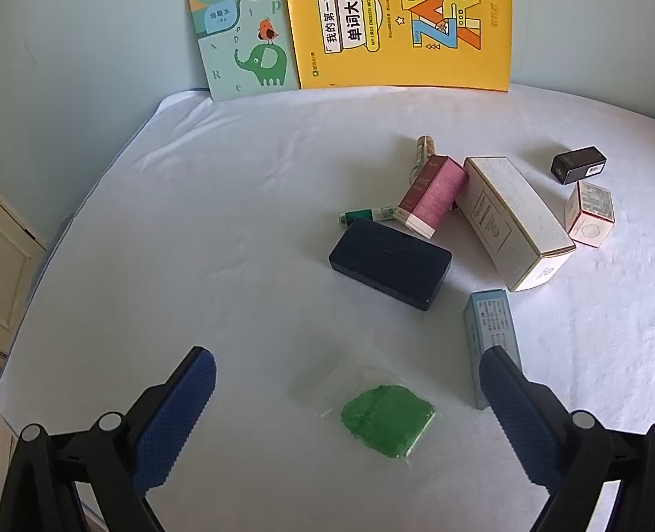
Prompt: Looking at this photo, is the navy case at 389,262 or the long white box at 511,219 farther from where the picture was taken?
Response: the navy case

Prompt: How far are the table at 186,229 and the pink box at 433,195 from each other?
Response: 27.0 cm

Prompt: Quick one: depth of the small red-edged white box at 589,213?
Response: 21.9 cm

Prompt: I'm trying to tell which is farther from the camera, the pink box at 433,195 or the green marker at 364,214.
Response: the green marker

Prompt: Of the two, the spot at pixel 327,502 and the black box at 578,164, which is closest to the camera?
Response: the spot at pixel 327,502

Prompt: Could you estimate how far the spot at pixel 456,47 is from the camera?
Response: 37.8 cm

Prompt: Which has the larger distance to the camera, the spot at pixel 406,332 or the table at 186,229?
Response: the table at 186,229

